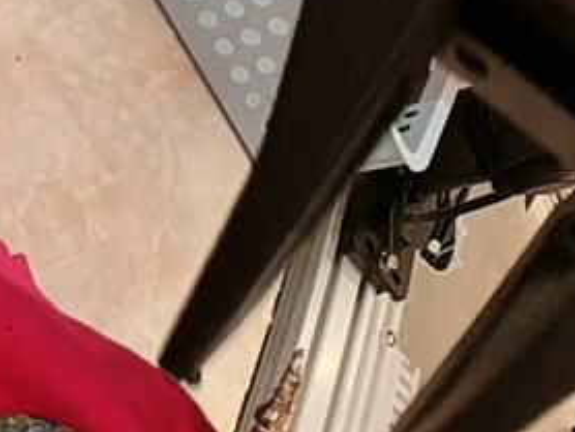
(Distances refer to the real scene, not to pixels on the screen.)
range the spot at (201, 42) to the spot at (315, 63): 25.3 cm
farther from camera (the spot at (524, 209) vs the spot at (201, 42)): The spot at (524, 209)
the spot at (557, 393) depth from viewpoint: 8.4 cm
spatial distance the spot at (267, 21) to the spot at (168, 201): 8.9 cm
the spot at (267, 21) range from camera: 30.3 cm
the spot at (168, 201)/the spot at (542, 184) farther from lens: The spot at (542, 184)
the spot at (315, 63) distance from viewpoint: 8.4 cm
